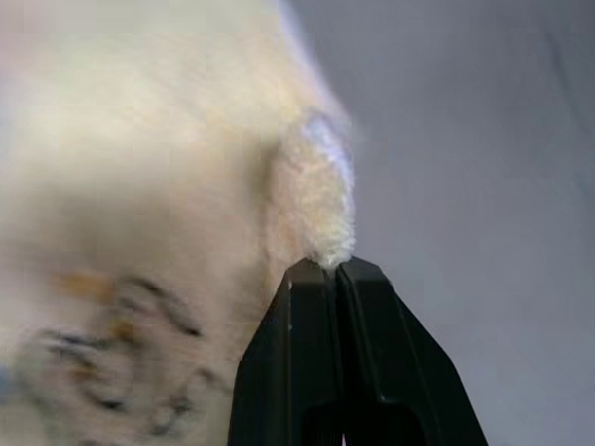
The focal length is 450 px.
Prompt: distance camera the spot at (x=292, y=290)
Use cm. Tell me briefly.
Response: Estimated at 7.8 centimeters.

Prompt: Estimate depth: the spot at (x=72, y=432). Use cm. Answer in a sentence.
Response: The camera is 9.7 centimeters from the spot at (x=72, y=432).

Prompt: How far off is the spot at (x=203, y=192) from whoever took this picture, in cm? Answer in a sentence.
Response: Its depth is about 11.5 centimeters.

